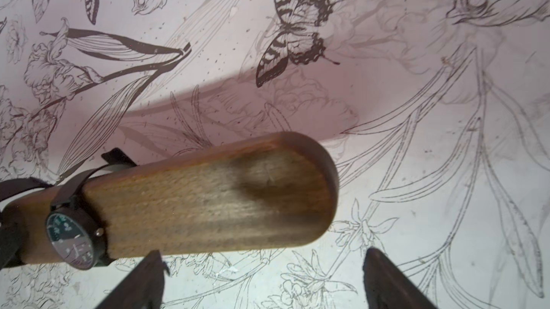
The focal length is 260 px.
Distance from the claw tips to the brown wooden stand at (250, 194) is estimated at 3.0 centimetres.
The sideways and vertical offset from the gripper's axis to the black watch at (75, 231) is 11.1 centimetres to the left and 3.4 centimetres down.
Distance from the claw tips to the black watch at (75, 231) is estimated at 12.4 centimetres.
